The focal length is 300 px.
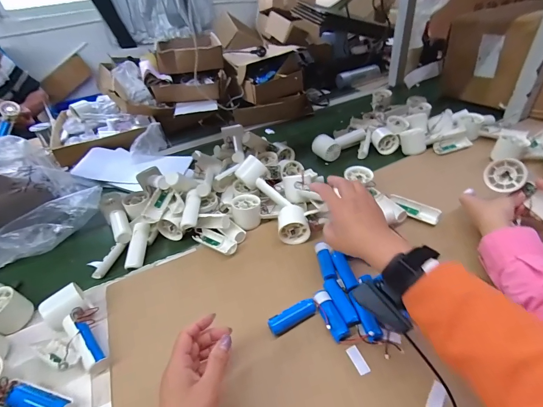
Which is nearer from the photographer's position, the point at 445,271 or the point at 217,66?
the point at 445,271

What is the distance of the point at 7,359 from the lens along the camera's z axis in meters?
0.430

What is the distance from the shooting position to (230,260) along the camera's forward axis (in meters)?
0.552

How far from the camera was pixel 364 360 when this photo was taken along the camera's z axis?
0.396 meters

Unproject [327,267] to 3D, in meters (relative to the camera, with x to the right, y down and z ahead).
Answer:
(0.093, 0.107, 0.502)

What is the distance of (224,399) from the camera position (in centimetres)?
35.5

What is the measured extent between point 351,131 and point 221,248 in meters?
0.503

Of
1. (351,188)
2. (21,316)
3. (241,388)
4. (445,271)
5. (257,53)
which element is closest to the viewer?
(445,271)

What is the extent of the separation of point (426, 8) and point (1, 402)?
1516mm

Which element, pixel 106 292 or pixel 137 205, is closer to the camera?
pixel 106 292

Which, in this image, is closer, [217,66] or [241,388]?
[241,388]

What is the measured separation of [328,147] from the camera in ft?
2.469

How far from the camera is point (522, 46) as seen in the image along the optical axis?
0.771 m

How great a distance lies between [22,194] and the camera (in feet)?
2.046

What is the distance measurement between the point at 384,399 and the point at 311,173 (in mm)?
441

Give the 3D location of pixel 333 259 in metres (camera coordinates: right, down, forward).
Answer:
(0.105, 0.095, 0.505)

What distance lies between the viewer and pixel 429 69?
1.002 m

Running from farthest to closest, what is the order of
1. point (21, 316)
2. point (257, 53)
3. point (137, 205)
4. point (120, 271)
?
point (257, 53)
point (137, 205)
point (120, 271)
point (21, 316)

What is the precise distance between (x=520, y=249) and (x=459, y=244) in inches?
4.69

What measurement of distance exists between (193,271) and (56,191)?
400 millimetres

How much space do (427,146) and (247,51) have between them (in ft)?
2.144

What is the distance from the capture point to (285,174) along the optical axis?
68.9cm

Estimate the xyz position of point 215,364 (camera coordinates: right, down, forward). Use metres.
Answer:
(-0.061, 0.176, 0.326)
